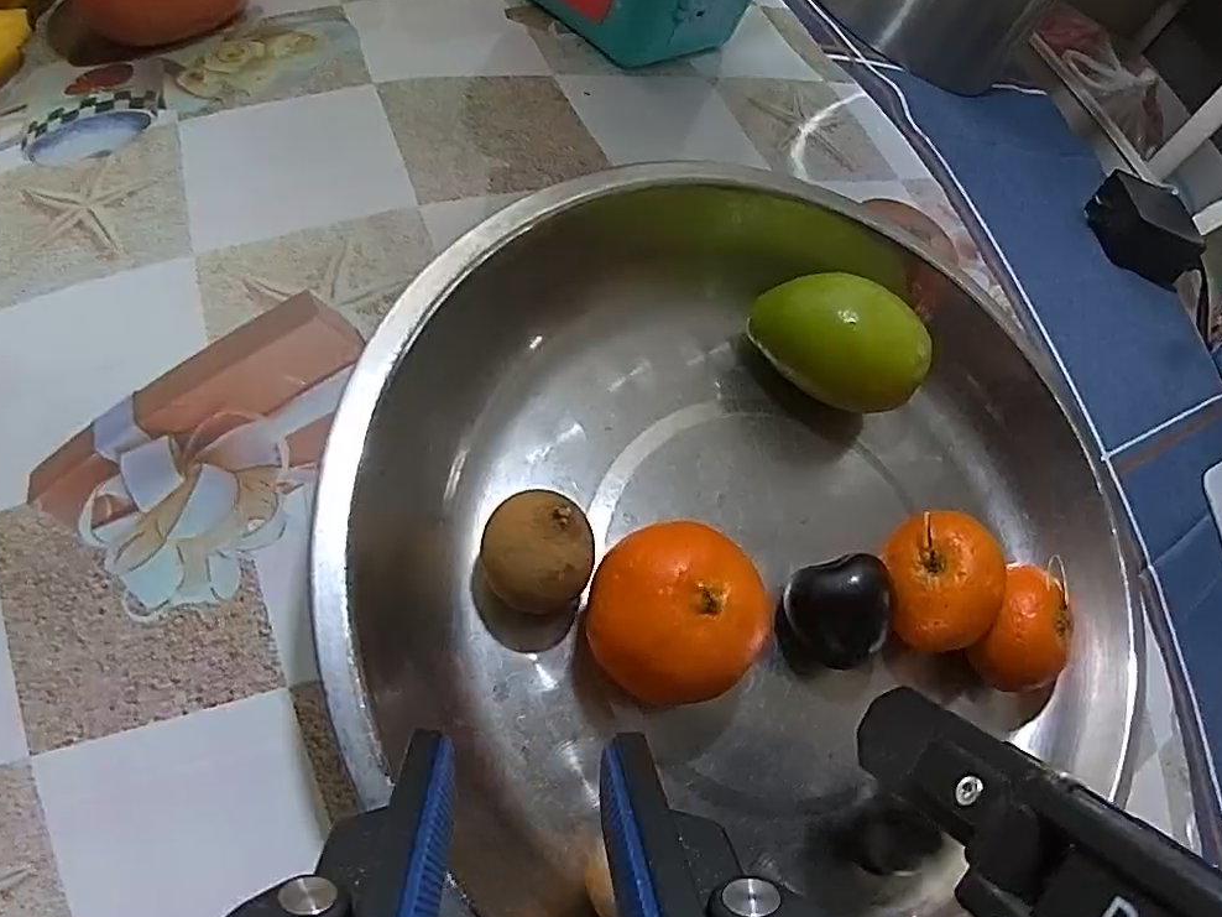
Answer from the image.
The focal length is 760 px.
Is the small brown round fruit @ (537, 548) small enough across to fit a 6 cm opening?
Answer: Yes
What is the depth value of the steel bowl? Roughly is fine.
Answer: 20 cm
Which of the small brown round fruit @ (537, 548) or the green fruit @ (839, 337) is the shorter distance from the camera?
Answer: The small brown round fruit
